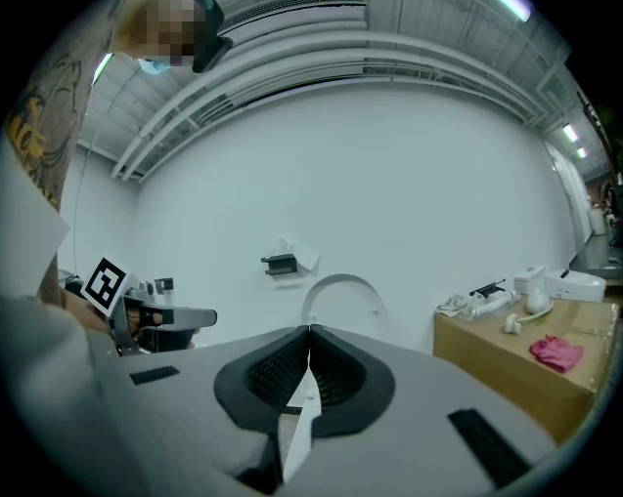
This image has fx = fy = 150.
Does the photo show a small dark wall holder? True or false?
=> True
